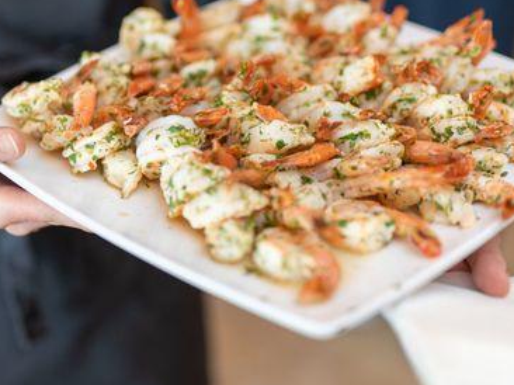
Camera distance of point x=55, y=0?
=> 120 centimeters
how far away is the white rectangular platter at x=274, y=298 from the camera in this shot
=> 85 centimeters
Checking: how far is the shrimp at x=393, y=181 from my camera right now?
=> 90 centimeters
